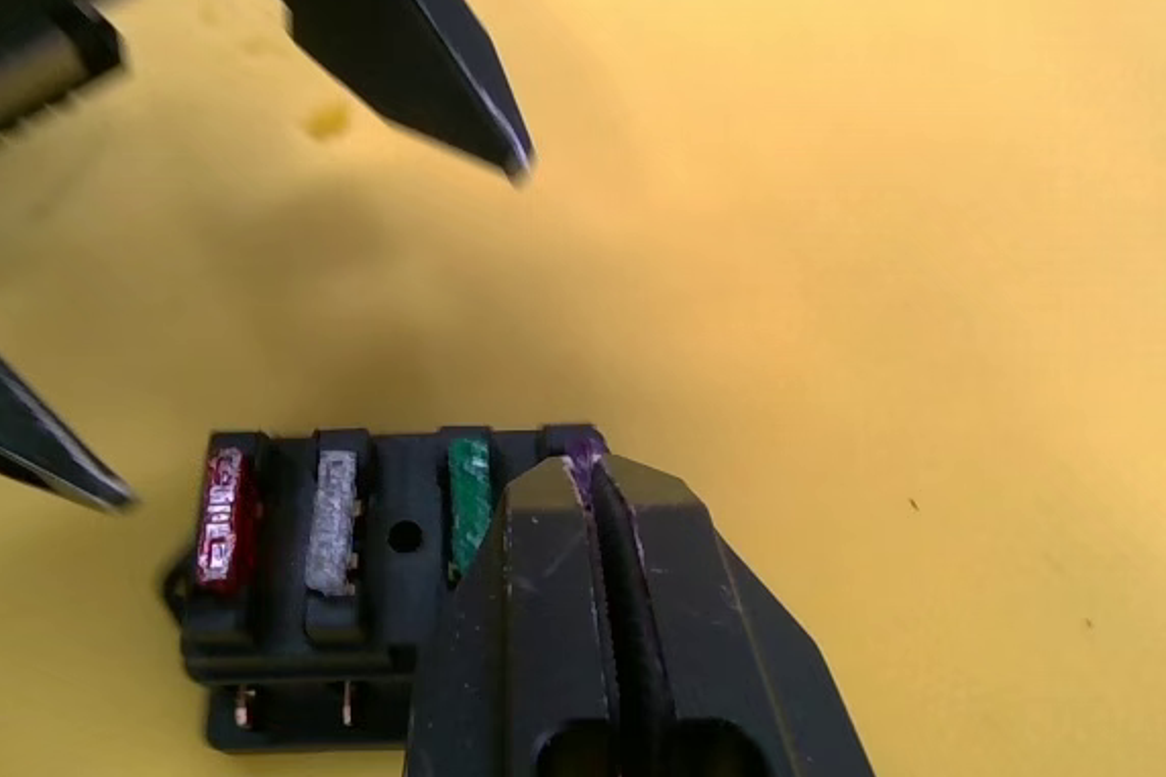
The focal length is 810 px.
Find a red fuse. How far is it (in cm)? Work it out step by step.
Pixel: (225, 545)
Edge pixels: (222, 594), (233, 448)
Span in the image = sqrt((233 - 222)^2 + (594 - 448)^2) = 146 px
Actual span ≈ 2.3 cm
Distance from the camera = focal length * actual span / span in the image = 810 * 2.3 / 146 = 12.8 cm
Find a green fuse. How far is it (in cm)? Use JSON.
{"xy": [469, 457], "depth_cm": 13.0}
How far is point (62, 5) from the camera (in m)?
0.127
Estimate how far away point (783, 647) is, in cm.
6.6
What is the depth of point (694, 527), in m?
0.076
